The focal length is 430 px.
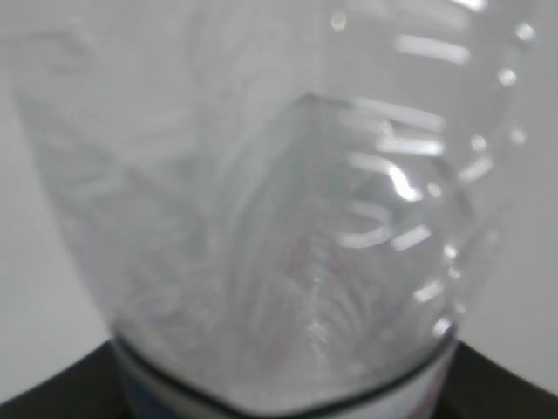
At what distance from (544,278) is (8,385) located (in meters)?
0.382

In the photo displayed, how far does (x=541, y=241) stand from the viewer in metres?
0.318

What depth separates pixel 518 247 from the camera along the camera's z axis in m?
0.324

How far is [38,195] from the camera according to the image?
309 mm

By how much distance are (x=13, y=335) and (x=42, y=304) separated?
30 millimetres

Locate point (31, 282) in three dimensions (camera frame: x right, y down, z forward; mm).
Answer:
(-178, 63, 307)

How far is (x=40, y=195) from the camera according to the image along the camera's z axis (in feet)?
1.016

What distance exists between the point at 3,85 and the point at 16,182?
62 mm

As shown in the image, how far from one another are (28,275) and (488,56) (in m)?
0.395

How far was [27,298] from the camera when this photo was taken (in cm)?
30.3

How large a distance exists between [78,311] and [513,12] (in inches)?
17.29

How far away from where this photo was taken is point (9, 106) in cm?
28.2

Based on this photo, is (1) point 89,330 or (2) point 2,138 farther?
(1) point 89,330

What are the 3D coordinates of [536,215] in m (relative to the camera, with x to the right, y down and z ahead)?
(0.191, 0.016, 0.323)

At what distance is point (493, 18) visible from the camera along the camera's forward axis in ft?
1.192

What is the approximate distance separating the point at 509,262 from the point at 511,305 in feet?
0.104

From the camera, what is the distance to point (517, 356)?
312 mm

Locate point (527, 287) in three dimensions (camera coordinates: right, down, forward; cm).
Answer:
(18.0, 6.9, 31.5)

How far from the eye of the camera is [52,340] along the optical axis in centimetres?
33.2
